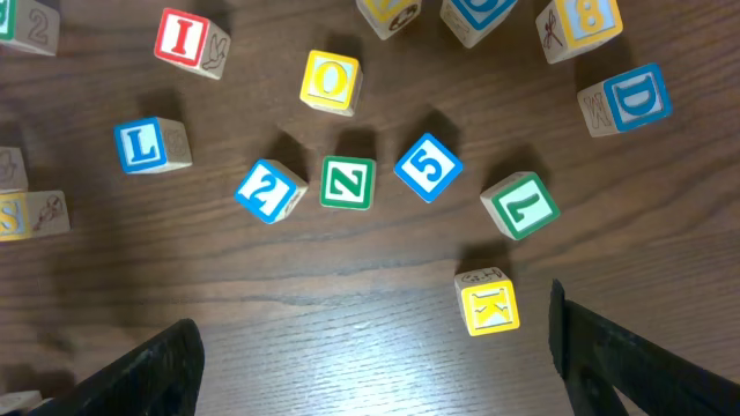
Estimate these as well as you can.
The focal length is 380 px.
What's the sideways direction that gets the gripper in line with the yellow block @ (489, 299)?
Right.
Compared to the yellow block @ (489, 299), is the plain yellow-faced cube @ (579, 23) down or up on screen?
Up.
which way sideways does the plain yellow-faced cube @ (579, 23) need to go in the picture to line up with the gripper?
Left.
